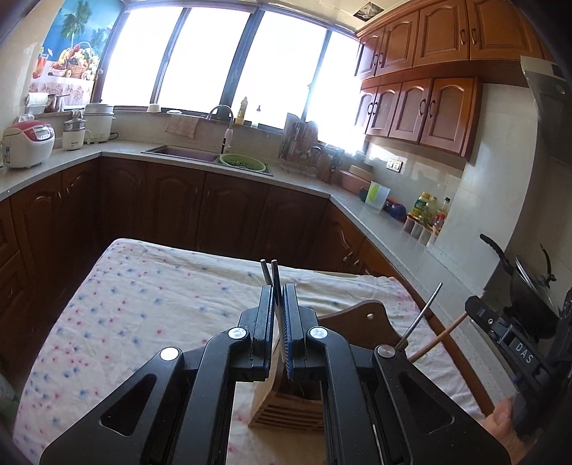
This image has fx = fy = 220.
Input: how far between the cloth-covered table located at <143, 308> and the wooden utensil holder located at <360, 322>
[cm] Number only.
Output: 32
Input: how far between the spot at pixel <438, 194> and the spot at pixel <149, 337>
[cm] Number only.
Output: 142
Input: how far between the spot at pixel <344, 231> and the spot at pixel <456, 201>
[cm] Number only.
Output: 57
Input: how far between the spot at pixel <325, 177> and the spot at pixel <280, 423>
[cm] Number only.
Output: 161
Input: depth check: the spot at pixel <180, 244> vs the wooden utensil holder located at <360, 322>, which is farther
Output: spot at pixel <180, 244>
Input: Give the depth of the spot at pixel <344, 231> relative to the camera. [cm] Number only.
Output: 104
